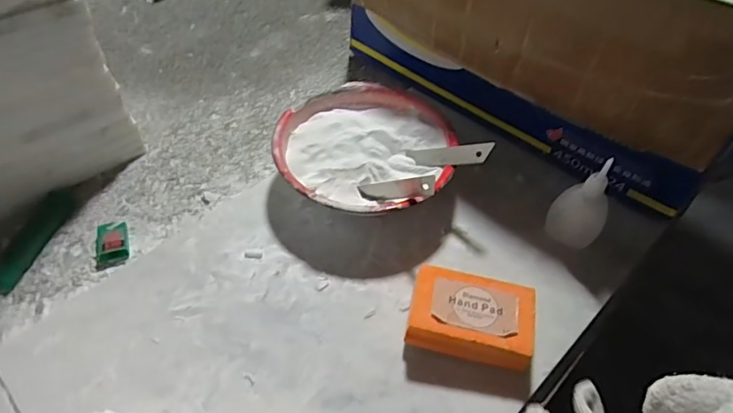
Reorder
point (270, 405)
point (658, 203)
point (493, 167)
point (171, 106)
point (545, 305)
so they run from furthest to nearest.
point (171, 106) > point (493, 167) > point (658, 203) > point (545, 305) > point (270, 405)

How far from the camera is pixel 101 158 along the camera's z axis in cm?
50.4

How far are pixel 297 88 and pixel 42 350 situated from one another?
0.375 meters

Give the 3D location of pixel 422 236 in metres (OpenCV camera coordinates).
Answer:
(0.051, 0.027, 0.466)

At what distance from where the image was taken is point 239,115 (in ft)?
1.897

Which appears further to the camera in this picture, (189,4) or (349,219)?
(189,4)

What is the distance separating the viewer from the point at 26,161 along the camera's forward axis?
455 mm

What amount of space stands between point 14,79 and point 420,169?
0.347 m

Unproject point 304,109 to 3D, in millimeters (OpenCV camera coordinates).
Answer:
(-61, -96, 506)

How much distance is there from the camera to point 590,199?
0.425m

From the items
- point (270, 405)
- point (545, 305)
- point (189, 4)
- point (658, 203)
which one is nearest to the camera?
point (270, 405)

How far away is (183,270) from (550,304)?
1.012 feet

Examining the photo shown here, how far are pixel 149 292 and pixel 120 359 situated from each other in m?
0.057

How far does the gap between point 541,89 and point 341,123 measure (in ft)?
0.628

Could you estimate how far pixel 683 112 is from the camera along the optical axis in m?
0.408

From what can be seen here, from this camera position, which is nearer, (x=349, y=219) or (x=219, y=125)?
(x=349, y=219)

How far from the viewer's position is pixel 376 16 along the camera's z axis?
571 millimetres

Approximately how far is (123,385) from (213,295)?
91mm

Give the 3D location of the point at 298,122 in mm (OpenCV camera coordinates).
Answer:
(-67, -83, 502)

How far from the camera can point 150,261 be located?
0.438m

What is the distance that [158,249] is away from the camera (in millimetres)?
449

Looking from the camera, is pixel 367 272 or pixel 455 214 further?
pixel 455 214

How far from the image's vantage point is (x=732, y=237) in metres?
1.486
